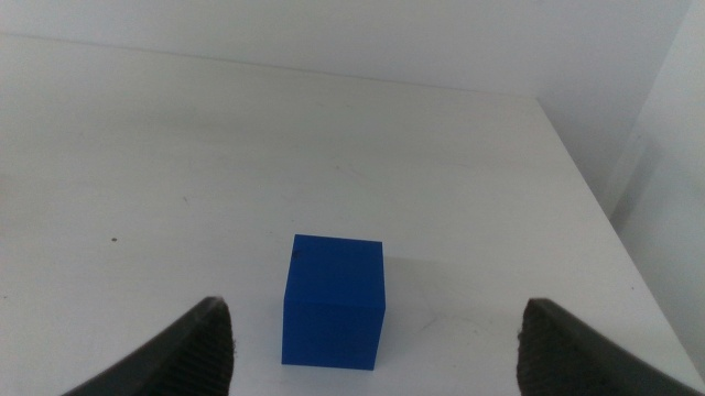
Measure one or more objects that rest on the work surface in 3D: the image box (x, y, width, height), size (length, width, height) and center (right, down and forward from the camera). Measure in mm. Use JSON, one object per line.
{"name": "blue cube", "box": [282, 234, 104, 136], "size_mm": [48, 46, 53], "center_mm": [-11, 59, 270]}

